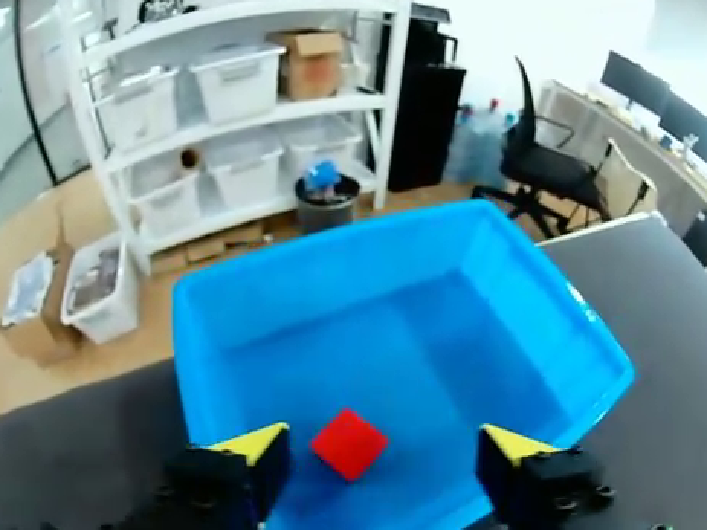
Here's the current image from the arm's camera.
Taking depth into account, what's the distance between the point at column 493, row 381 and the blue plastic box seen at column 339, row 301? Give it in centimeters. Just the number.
12.5

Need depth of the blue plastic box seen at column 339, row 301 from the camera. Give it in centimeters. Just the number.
22.9

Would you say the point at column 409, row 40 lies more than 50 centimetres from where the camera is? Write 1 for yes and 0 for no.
1

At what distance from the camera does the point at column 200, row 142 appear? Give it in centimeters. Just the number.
110.5

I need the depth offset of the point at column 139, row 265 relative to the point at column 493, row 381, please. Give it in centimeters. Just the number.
99.7

